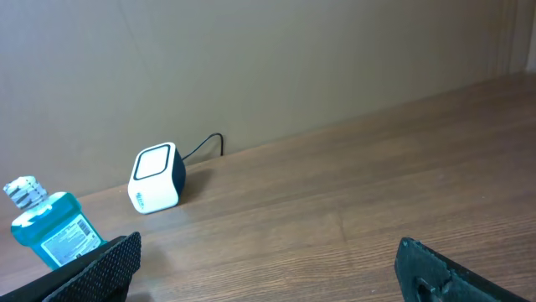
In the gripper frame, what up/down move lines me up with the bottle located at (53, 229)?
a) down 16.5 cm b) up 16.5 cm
a) down 16.5 cm
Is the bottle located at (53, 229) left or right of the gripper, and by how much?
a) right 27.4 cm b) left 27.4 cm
b) left 27.4 cm
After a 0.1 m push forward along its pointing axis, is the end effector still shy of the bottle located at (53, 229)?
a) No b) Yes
b) Yes
